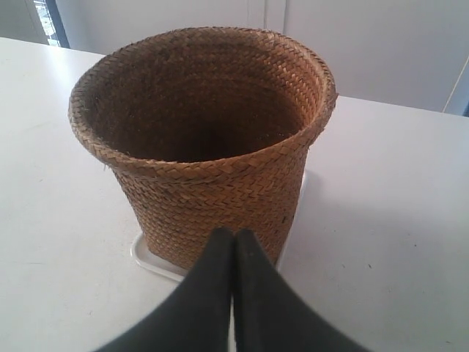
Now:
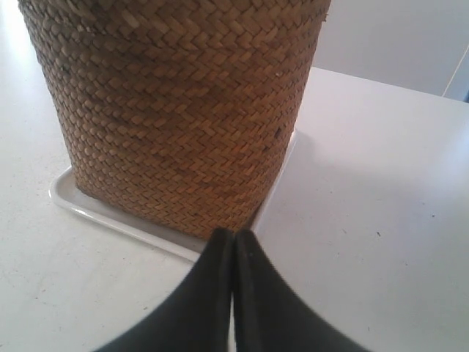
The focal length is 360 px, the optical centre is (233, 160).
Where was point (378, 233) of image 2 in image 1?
[369, 265]
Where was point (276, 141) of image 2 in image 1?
[284, 221]
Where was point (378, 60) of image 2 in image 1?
[388, 62]
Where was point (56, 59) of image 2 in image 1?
[138, 200]
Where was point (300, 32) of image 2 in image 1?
[289, 172]
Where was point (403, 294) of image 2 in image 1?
[384, 316]
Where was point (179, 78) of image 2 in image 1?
[215, 214]
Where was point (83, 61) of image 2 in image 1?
[155, 206]
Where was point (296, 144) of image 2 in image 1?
[307, 184]
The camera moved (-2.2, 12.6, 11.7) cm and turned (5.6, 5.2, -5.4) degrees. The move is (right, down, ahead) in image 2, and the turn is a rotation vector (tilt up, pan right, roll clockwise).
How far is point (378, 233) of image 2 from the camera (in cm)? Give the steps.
Same point in image 1: (369, 265)
Lens distortion: small
Corrected for the turn = (369, 265) rotated by (-5.6, -5.2, 5.4) degrees = (325, 312)
Disparity in y = 312 - 233 = 79 px
Pixels from centre = 312 - 160 = 152 px
Depth = (focal length * move down - pixels from centre * move ahead) / disparity = (360 * 12.6 - 152 * 11.7) / 79 = (4536 - 1778.4) / 79 = 2757.6 / 79 = 34.9 cm
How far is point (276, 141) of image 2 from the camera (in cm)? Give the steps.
Same point in image 1: (284, 221)
Lens distortion: small
Corrected for the turn = (284, 221) rotated by (-5.6, -5.2, 5.4) degrees = (244, 260)
Disparity in y = 260 - 141 = 119 px
Pixels from centre = 260 - 160 = 100 px
Depth = (focal length * move down - pixels from centre * move ahead) / disparity = (360 * 12.6 - 100 * 11.7) / 119 = (4536 - 1170) / 119 = 3366 / 119 = 28.3 cm
